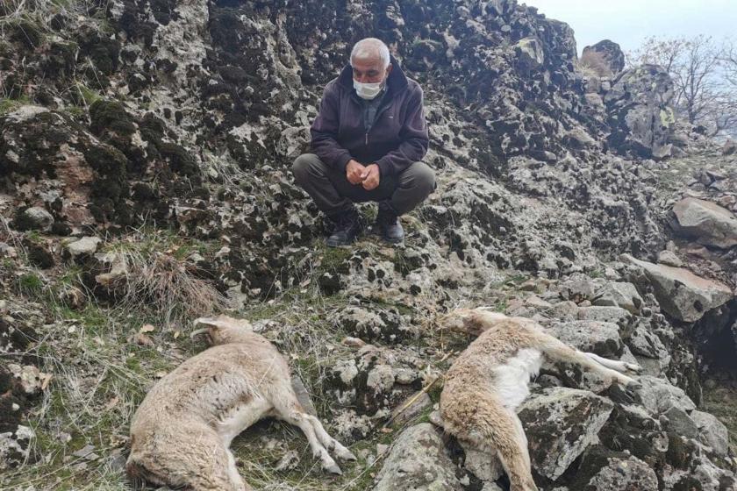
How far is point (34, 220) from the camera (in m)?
4.12
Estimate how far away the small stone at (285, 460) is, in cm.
305.3
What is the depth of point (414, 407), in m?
3.53
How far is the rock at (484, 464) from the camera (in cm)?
287.1
